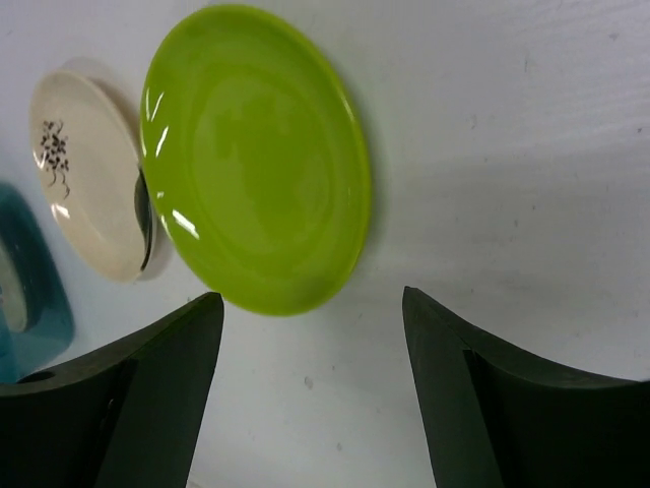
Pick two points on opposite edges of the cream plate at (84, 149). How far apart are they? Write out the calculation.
Physical size ~ 15.1 cm
Edge pixels: (63, 71), (120, 281)
Apparent size = sqrt((120 - 63)**2 + (281 - 71)**2) = 218 px
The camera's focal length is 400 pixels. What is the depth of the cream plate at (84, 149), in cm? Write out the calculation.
Depth = focal length * physical size / apparent size = 400 * 15.1 / 218 = 27.7 cm
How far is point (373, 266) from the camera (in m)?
0.188
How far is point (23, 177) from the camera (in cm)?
38.0
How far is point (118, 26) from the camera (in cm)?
23.5
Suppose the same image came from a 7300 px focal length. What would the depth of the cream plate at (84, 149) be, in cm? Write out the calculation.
Depth = focal length * physical size / apparent size = 7300 * 15.1 / 218 = 505.6 cm
